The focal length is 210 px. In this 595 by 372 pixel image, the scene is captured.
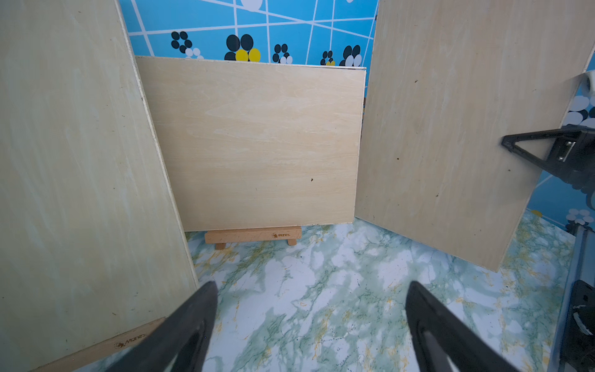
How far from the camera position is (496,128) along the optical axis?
13.25 inches

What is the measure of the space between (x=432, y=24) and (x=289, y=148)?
31.1 centimetres

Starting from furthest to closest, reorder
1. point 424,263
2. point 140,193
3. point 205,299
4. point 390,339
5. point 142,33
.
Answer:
point 424,263
point 142,33
point 390,339
point 140,193
point 205,299

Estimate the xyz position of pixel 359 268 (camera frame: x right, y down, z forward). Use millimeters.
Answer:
(112, 188, 447)

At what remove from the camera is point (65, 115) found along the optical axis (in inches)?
9.72

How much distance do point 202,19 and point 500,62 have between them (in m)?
0.542

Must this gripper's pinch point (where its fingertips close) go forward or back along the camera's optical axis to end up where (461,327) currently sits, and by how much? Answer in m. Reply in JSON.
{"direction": "back", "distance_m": 0.027}

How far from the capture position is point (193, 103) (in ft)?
1.231

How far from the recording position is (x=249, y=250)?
462mm

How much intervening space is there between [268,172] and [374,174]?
243 millimetres

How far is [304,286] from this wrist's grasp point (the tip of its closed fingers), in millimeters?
353

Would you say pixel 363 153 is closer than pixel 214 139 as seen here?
No

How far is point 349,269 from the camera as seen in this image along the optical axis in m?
0.444

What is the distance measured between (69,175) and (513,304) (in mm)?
757

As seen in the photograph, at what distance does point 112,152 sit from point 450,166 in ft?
1.754

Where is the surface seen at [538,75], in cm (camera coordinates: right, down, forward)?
(32.7, -13.1, 29.3)

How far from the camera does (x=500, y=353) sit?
0.353m

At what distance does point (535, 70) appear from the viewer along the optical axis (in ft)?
0.961

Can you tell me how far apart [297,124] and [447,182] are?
306mm

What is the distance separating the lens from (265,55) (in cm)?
54.8

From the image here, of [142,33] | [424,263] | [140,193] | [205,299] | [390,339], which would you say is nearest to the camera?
[205,299]

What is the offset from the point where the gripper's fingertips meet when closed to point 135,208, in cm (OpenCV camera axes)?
(-23.9, -0.7, 19.2)

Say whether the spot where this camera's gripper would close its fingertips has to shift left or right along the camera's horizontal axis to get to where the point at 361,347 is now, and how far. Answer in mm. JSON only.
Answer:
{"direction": "right", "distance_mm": 90}

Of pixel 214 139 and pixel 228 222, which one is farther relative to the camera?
pixel 228 222

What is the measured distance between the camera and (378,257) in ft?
1.540

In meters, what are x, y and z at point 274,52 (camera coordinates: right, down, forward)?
(-0.089, -0.307, 0.558)

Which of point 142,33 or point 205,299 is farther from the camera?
point 142,33
